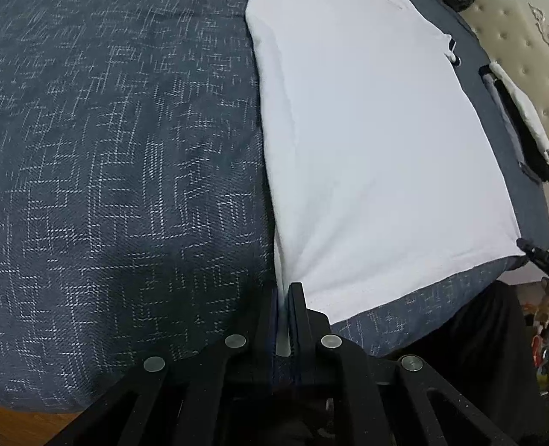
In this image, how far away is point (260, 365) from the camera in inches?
3.04

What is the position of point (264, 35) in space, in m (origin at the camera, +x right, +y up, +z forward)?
(-0.009, 0.161, 0.186)

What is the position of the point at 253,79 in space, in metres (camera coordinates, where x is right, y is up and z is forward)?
(-0.015, 0.103, 0.169)

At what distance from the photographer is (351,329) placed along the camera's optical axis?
156 mm

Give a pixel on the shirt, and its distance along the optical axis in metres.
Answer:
(373, 150), 0.214 metres

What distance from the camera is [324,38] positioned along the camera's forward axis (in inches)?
8.67

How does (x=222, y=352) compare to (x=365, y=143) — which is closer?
(x=222, y=352)

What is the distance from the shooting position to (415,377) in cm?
6.2

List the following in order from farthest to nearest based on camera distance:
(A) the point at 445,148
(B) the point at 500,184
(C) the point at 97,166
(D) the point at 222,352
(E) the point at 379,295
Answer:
(B) the point at 500,184, (A) the point at 445,148, (E) the point at 379,295, (C) the point at 97,166, (D) the point at 222,352

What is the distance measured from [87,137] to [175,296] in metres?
0.097

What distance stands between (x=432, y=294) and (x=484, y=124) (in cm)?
44.3

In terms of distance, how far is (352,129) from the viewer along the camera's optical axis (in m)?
0.208

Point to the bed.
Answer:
(99, 167)

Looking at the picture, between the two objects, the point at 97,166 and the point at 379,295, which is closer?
the point at 97,166

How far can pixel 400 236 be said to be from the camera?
20.5 cm

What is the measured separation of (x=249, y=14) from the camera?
189 mm

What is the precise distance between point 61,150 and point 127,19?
0.409ft

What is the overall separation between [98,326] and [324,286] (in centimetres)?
13.3

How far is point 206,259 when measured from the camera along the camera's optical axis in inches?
5.09
